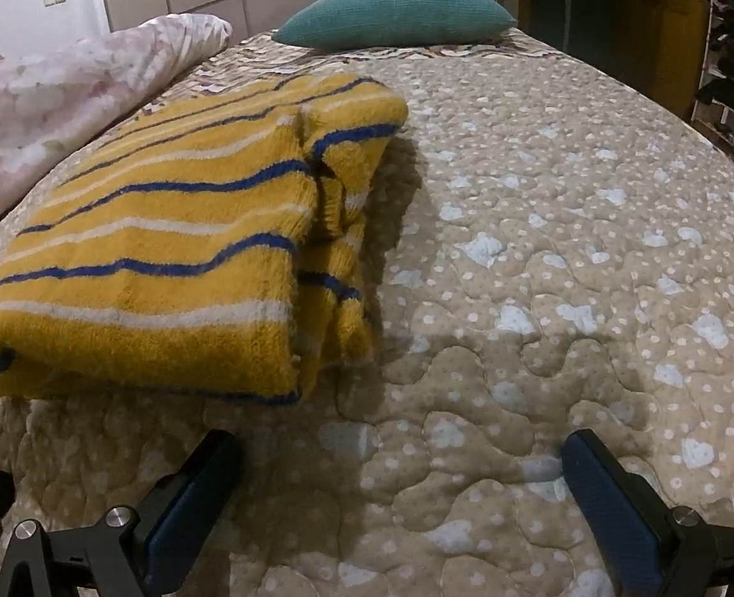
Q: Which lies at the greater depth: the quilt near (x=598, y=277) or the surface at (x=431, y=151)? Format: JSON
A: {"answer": "surface at (x=431, y=151)"}
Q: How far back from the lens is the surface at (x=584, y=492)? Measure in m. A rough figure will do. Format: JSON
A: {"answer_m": 0.08}
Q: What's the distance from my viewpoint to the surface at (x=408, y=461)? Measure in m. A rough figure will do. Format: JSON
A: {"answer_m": 0.10}
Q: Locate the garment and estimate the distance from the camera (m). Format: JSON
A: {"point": [167, 251], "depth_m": 0.11}
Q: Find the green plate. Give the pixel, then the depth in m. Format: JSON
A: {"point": null, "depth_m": null}
